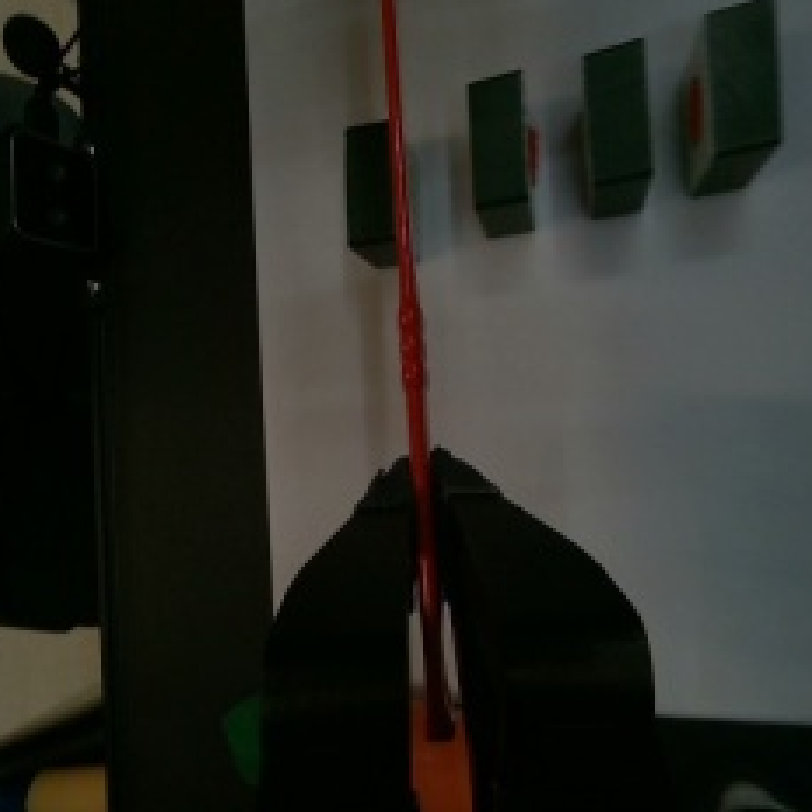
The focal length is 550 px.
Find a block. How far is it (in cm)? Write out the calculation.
Location: (617, 155)
Opposite edges: (582, 131), (648, 127)
Apparent size = sqrt((648 - 582)^2 + (131 - 127)^2) = 66 px
Actual size: about 2.0 cm
Depth = focal length * actual size / apparent size = 550 * 2.0 / 66 = 16.7 cm
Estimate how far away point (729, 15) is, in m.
0.168
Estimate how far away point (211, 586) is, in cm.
26.4
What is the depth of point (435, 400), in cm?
23.1
